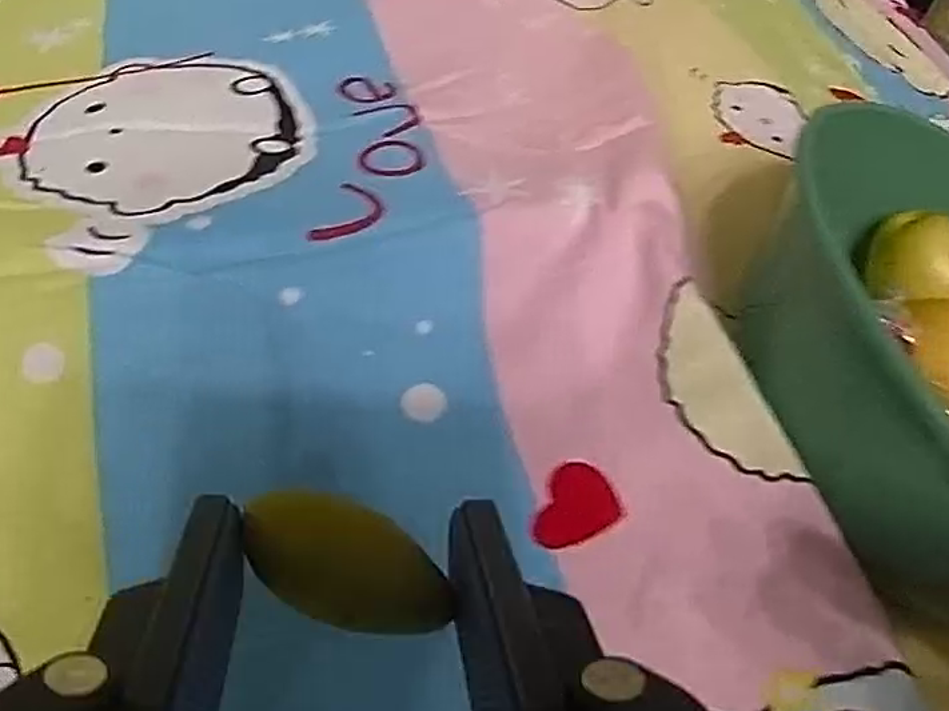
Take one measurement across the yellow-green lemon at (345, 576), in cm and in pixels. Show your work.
True span: about 1.9 cm
Edges: (337, 629), (358, 501)
Span in the image = sqrt((358 - 337)^2 + (629 - 501)^2) = 130 px
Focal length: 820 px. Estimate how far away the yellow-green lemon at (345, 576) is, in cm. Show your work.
Depth = focal length * true span / span in the image = 820 * 1.9 / 130 = 12.0 cm
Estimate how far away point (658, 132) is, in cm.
30.4
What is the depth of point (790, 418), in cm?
21.9
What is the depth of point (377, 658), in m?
0.194
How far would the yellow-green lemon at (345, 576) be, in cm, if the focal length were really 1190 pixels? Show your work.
Depth = focal length * true span / span in the image = 1190 * 1.9 / 130 = 17.4 cm
